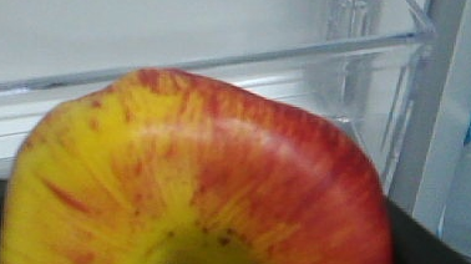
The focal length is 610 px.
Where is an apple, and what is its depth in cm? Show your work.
Location: (196, 242)
Endpoints: (0, 230), (389, 230)
Size in pixels = 389 - 0 = 389 px
True size ≈ 5.6 cm
Distance from the camera = focal length · true size / size in pixels = 610 · 5.6 / 389 = 8.8 cm
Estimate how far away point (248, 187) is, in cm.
7.7
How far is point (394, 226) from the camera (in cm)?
9.7
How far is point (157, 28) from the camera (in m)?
0.295
